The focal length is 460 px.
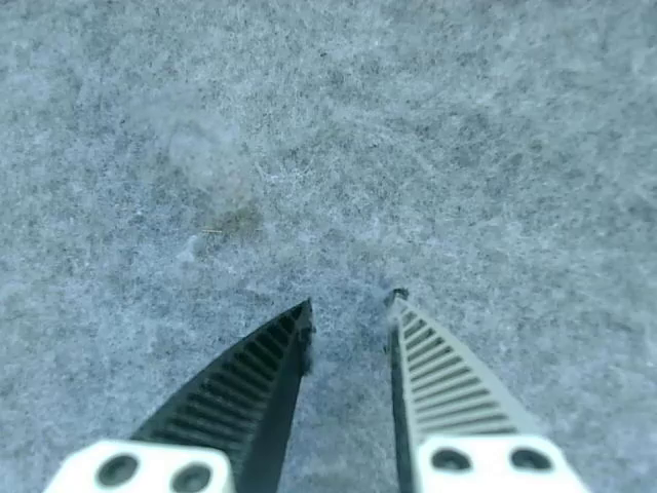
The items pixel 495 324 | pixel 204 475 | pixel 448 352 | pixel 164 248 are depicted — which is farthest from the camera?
pixel 164 248

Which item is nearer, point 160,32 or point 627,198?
point 627,198

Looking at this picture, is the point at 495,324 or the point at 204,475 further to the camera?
the point at 495,324

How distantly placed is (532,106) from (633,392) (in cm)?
7.8

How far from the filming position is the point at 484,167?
0.418 feet

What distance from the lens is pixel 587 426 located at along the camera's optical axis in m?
0.118

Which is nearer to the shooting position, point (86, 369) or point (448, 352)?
point (448, 352)

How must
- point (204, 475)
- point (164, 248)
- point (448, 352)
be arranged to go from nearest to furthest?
point (204, 475) → point (448, 352) → point (164, 248)

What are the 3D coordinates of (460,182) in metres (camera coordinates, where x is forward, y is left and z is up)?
(0.128, -0.037, 0.017)

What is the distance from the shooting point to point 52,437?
0.482 feet

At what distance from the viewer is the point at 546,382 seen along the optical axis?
4.74 inches

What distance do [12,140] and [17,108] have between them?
0.011m

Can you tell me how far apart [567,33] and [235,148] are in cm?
9.8

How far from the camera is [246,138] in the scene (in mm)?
141

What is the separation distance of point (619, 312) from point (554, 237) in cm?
2.4

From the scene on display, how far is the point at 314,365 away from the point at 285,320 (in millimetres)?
21

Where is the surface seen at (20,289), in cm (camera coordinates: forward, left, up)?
(15.4, 10.2, -1.5)

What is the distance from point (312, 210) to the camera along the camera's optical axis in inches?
5.35

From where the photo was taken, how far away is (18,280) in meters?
0.154

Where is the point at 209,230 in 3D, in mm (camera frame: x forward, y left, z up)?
(141, 36, 4)

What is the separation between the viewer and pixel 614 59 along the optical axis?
0.403 ft

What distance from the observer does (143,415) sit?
142mm
